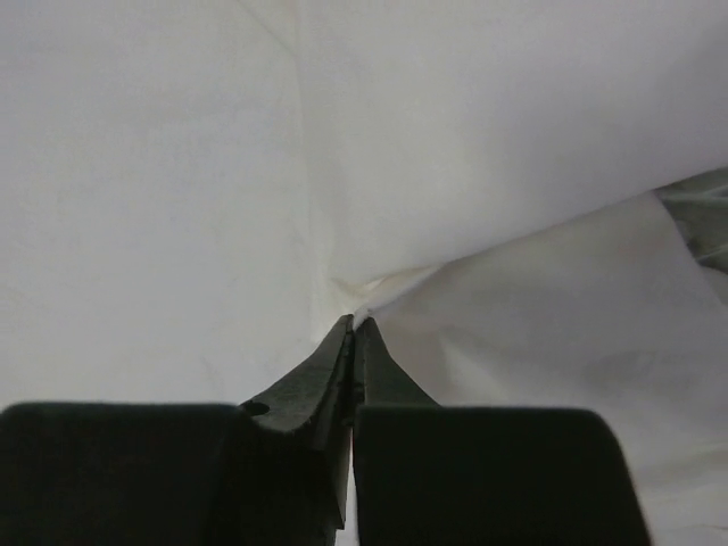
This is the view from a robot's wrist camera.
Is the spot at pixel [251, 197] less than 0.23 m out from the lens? yes
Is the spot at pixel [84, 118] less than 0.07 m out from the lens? no
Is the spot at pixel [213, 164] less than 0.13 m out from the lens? no
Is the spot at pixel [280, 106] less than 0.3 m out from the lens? yes
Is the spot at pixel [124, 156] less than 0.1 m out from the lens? no
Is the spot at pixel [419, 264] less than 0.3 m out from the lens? yes
